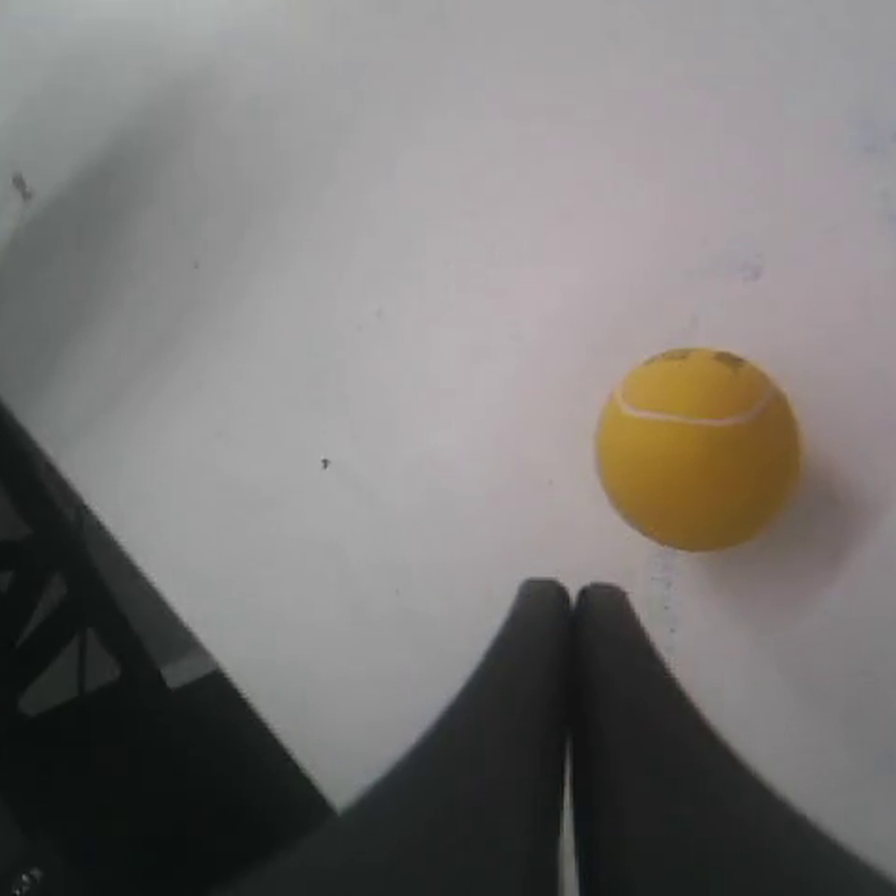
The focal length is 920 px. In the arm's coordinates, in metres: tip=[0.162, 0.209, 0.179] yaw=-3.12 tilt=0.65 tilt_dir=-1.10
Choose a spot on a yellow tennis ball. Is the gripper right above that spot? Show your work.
Yellow tennis ball: pixel (697, 439)
Where the gripper would land: (737, 637)
Error right in the picture ≈ -0.001 m
Error up in the picture ≈ 0.051 m
Picture right, in the arm's axes = (cos(yaw), sin(yaw)) = (cos(-3.12), sin(-3.12)) = (-1.000, -0.022)
Picture up, in the arm's axes = (-sin(yaw), cos(yaw)) = (0.022, -1.000)
Move = error right · picture right + error up · picture up = -0.001 · (-1.000, -0.022) + 0.051 · (0.022, -1.000) = (0.002, -0.051) m
Goal = tip + move = (0.162, 0.209) + (0.002, -0.051) = (0.164, 0.158) m
Length of the move = √(0.002² + (-0.051)²) = 0.051 m
Lined up (within 0.02 m)? 0.051 ≥ 0.02, so no
